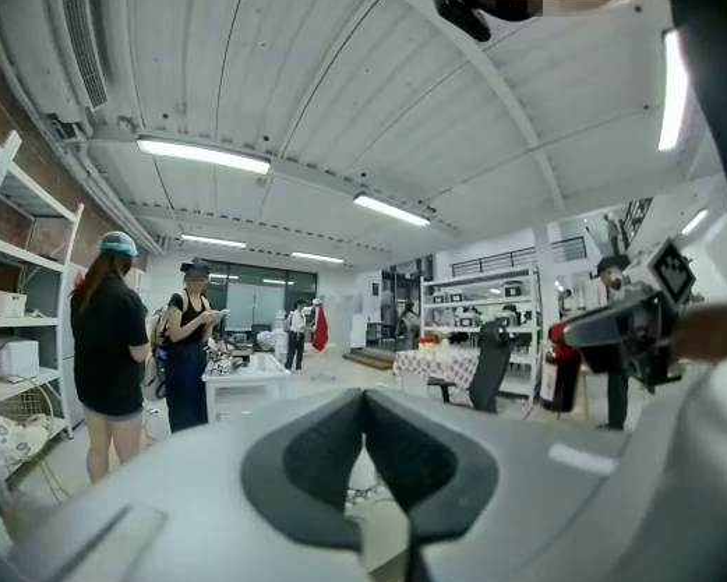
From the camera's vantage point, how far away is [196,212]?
2936 millimetres

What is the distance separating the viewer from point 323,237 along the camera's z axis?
14.403 feet

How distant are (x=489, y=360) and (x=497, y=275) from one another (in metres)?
2.08

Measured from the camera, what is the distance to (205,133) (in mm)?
1445

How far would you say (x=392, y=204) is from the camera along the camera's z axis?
7.852 feet

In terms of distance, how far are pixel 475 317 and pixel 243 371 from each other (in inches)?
129.37

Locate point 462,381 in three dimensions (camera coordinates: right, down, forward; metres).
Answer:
(1.052, 0.967, 2.032)

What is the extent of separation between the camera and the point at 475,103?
4.167ft

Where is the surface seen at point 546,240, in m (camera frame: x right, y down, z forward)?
(2.828, -0.757, 2.618)

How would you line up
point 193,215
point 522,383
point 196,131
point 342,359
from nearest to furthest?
point 196,131
point 522,383
point 193,215
point 342,359

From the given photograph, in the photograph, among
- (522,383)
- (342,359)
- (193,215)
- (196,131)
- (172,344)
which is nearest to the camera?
(172,344)

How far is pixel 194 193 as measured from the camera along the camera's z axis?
2.39m

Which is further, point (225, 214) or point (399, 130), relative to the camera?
point (225, 214)

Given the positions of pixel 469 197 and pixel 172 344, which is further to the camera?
pixel 469 197

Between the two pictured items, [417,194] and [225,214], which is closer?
[417,194]

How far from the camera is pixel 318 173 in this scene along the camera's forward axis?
2.22 m

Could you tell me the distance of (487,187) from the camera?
243.4cm

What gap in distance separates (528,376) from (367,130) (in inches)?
153.90

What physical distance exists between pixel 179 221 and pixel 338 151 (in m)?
3.02

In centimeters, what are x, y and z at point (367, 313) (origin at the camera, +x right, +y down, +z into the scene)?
(10.4, 54.9, 511.3)

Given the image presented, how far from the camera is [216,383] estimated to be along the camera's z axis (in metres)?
1.15

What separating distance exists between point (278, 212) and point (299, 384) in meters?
2.94

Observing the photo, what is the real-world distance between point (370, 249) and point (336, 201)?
82.35 inches
